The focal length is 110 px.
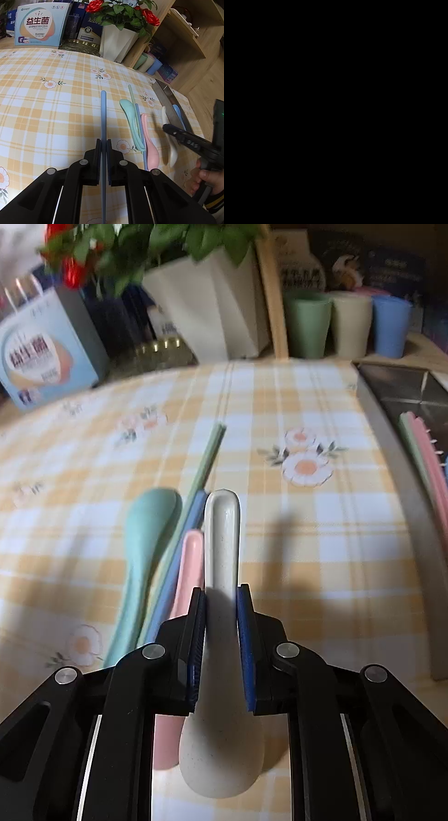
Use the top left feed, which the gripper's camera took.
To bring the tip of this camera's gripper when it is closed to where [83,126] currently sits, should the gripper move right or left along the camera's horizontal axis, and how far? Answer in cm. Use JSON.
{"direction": "left", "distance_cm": 4.2}

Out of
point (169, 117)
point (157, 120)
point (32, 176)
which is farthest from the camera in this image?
point (169, 117)

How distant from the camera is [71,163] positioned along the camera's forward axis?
0.469 feet

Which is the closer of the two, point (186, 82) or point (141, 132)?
point (141, 132)

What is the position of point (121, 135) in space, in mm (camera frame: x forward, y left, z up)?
(217, -20, -49)

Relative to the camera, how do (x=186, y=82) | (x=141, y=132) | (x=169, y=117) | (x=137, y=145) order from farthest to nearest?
(x=186, y=82), (x=169, y=117), (x=141, y=132), (x=137, y=145)

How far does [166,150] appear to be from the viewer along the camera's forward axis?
252 mm

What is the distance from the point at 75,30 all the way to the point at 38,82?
0.480m

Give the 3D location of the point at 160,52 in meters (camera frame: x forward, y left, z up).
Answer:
(0.665, -0.384, 0.460)

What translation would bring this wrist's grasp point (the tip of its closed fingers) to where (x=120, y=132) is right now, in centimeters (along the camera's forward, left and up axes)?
(9.2, -2.9, -0.5)

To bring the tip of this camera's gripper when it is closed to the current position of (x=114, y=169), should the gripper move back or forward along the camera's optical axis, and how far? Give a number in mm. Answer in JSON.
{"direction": "back", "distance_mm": 60}

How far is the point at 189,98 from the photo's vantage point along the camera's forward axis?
64.6cm

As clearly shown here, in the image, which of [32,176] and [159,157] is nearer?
[32,176]

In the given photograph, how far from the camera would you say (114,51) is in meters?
0.416

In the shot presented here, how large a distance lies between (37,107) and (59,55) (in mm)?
241

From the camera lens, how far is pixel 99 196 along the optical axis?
0.128 metres

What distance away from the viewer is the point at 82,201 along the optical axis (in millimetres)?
112

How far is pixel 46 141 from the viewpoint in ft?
0.474

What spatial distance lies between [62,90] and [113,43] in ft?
1.025

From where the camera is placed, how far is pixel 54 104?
0.625 feet

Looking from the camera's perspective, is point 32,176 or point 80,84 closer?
point 32,176

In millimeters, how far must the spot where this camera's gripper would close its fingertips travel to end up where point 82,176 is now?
70

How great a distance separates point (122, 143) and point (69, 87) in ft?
0.581

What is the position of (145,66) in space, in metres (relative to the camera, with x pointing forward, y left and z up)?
(0.530, -0.189, 0.253)

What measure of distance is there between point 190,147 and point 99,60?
0.401m

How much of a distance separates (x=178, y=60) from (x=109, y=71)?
0.625m

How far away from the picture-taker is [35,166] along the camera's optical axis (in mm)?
113
